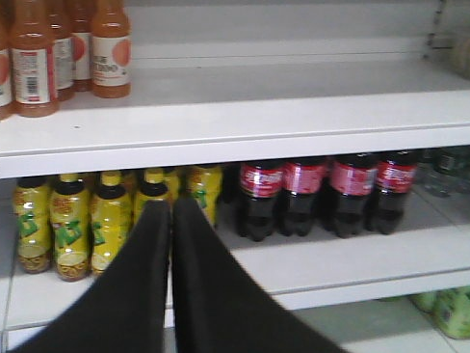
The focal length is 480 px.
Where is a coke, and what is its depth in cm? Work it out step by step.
Location: (396, 164)
Edge pixels: (375, 185), (408, 194)
Span in the image = sqrt((408 - 375)**2 + (194 - 185)**2) = 34 px
Physical span ~ 6.8 cm
Depth = focal length * physical span / span in the image = 480 * 6.8 / 34 = 96.0 cm
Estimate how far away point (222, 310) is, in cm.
7.1
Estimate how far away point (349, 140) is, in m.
0.716
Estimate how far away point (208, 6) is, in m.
0.948
